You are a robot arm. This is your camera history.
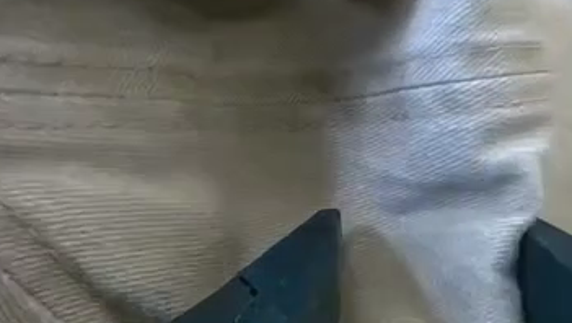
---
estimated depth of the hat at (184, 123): 11.8cm
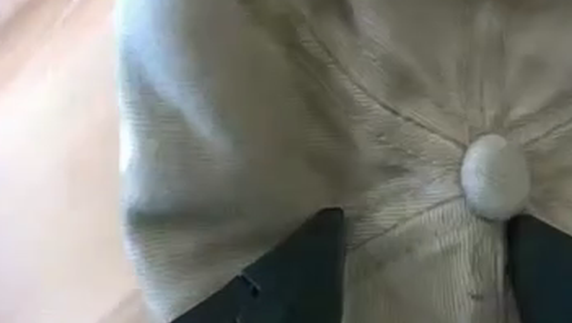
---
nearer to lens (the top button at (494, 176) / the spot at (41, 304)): the top button at (494, 176)
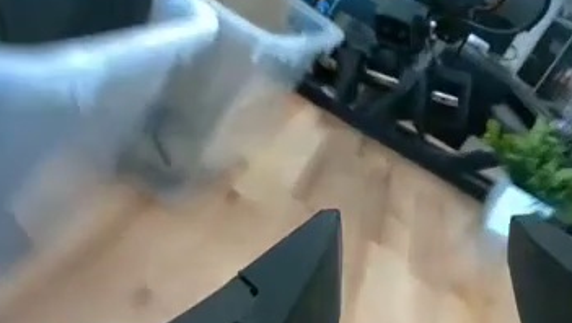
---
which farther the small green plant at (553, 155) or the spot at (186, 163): the small green plant at (553, 155)
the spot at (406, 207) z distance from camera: 49.6cm
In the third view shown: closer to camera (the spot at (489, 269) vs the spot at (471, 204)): the spot at (489, 269)
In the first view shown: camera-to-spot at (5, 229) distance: 9.9cm
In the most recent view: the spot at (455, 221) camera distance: 52.3cm
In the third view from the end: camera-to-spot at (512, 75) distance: 9.8cm
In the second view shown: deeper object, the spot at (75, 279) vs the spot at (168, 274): the spot at (75, 279)
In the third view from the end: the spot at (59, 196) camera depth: 10.3cm
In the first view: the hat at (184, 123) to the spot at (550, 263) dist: 7.8cm
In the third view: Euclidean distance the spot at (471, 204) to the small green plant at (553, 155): 10.6cm
